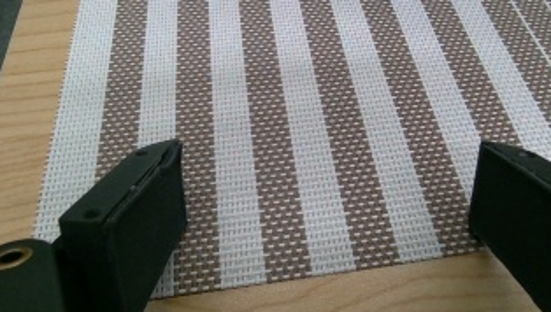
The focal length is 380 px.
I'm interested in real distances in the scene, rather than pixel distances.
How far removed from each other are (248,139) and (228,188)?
0.054ft

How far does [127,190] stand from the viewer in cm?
7.0

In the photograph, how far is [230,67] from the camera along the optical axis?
128mm

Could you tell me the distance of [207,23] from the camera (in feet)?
0.452

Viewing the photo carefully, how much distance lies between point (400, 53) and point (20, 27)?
0.138 metres

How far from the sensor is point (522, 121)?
114 mm

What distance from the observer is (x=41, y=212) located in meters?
0.108

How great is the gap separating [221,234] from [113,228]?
1.68 inches

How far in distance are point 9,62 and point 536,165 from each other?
0.159 m

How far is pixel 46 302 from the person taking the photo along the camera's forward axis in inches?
2.06

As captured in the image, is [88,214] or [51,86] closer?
[88,214]

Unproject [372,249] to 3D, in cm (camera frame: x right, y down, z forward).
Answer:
(2.5, 2.4, 9.8)

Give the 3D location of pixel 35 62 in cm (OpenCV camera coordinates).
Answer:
(-8.2, -3.2, 13.3)

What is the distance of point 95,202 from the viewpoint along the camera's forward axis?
0.066 meters

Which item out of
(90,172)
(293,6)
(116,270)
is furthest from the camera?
(293,6)

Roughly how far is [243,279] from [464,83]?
0.092 m

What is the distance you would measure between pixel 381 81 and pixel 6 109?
0.121 metres

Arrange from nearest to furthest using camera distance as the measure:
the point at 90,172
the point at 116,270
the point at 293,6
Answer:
the point at 116,270 < the point at 90,172 < the point at 293,6

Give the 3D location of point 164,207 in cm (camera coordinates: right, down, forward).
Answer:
(-2.3, 1.1, 8.0)

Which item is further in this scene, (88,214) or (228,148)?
(228,148)

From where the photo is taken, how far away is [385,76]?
0.405ft

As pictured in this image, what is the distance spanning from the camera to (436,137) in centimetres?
11.2

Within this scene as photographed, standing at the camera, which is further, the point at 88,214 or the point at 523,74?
the point at 523,74
